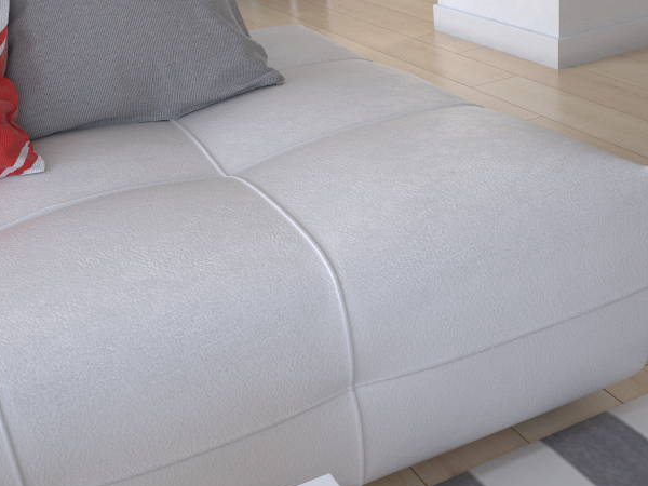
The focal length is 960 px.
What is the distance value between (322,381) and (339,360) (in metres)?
0.03

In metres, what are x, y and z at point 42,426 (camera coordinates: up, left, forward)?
(-0.20, 0.31, 1.04)

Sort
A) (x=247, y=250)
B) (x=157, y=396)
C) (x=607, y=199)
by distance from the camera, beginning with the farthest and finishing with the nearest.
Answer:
(x=607, y=199), (x=247, y=250), (x=157, y=396)

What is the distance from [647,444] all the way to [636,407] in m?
0.09

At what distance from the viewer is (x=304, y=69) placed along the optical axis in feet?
6.14

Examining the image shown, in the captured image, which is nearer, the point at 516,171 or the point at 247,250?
the point at 247,250

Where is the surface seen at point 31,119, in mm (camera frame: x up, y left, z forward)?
(205, 484, 1592)

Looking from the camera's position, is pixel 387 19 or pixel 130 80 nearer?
pixel 130 80

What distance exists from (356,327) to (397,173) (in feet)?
0.84

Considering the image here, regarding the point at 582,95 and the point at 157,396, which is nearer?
the point at 157,396

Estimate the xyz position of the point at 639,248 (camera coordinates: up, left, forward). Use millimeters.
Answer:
(-8, -440, 1335)

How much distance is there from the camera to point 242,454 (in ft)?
3.81

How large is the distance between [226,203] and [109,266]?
0.68ft

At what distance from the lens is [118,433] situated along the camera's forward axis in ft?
3.55

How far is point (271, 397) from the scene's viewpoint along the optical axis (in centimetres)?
115

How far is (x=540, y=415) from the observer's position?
1.50 m

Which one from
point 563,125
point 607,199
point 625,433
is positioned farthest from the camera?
point 563,125

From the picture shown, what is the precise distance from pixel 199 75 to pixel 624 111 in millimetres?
1477

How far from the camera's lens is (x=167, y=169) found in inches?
58.8

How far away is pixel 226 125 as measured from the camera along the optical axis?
1.62m

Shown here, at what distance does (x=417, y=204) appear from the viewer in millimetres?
1250

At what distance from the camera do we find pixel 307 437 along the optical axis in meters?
1.20

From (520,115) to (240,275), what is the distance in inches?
71.2
